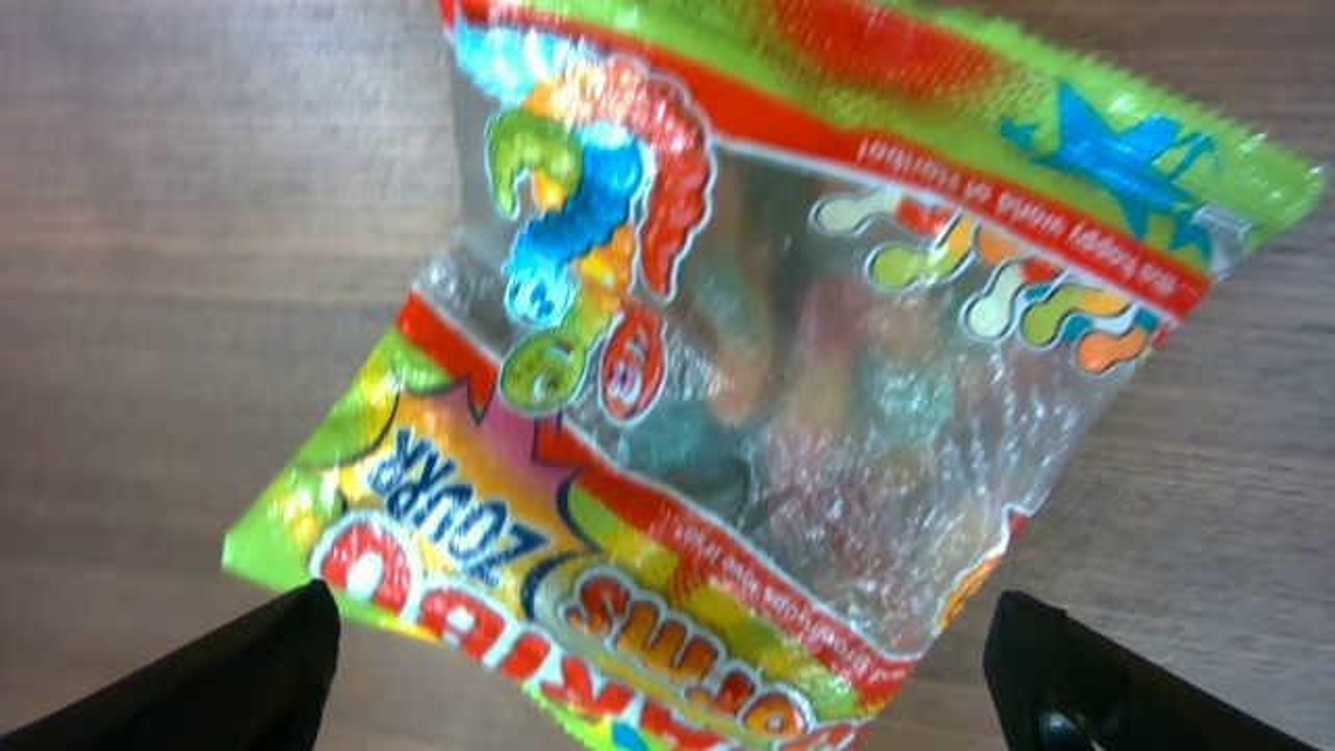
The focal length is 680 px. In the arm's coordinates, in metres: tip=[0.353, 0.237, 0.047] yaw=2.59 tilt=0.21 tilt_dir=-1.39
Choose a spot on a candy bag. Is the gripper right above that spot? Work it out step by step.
Candy bag: at (850, 228)
Where the gripper would land: (685, 518)
Gap right in the image: about 0.026 m
Gap up in the image: about 0.053 m
Image right, in the arm's axes = (cos(yaw), sin(yaw)) = (cos(2.59), sin(2.59)) = (-0.852, 0.524)
Image up, in the arm's axes = (-sin(yaw), cos(yaw)) = (-0.524, -0.852)
Move = gap right * image right + gap up * image up = 0.026 * (-0.852, 0.524) + 0.053 * (-0.524, -0.852) = (-0.050, -0.032) m
Goal = tip + move = (0.353, 0.237) + (-0.050, -0.032) = (0.303, 0.205) m
Distance to move = sqrt((-0.050)^2 + (-0.032)^2) = 0.059 m
Lined up (within 0.02 m)? 0.059 >= 0.02, so no
